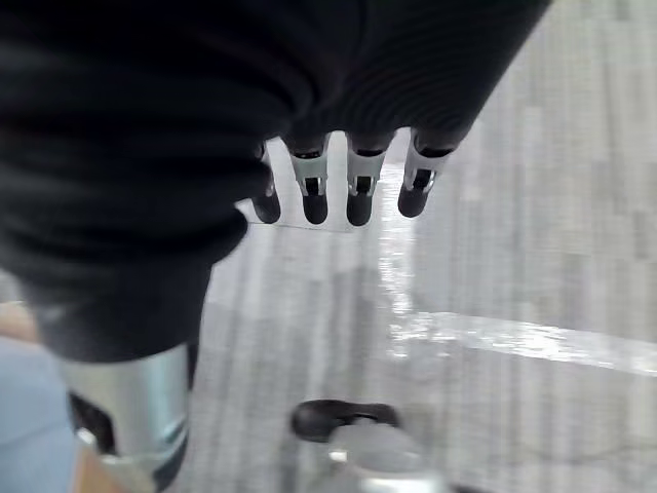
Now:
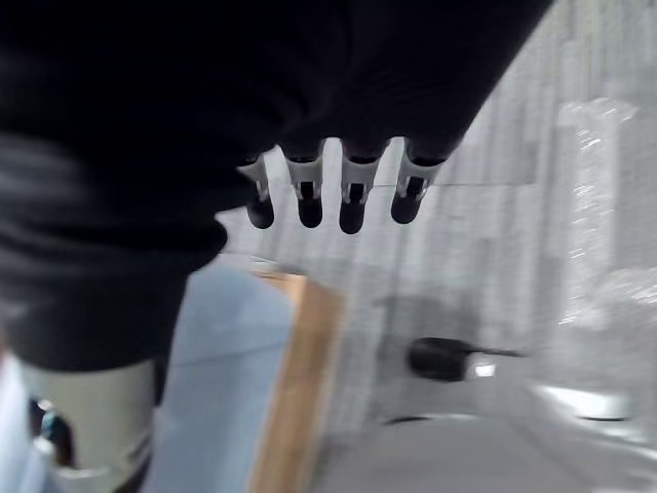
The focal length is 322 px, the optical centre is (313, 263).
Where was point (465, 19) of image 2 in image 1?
on the gripper
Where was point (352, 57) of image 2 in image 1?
on the gripper
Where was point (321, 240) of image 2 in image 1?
hidden
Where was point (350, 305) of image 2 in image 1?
hidden
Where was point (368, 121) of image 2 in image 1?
on the gripper
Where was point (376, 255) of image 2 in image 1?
hidden
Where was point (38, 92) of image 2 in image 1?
on the gripper
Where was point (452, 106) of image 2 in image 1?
on the gripper
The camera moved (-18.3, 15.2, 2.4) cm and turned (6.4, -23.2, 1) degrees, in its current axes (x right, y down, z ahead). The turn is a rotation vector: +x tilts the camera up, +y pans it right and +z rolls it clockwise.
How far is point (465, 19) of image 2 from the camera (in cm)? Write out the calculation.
In image 1: it moves with the camera, so can't triangulate
Estimated depth: about 5.9 cm
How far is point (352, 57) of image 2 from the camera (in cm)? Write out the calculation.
In image 1: it moves with the camera, so can't triangulate
Estimated depth: about 6.2 cm
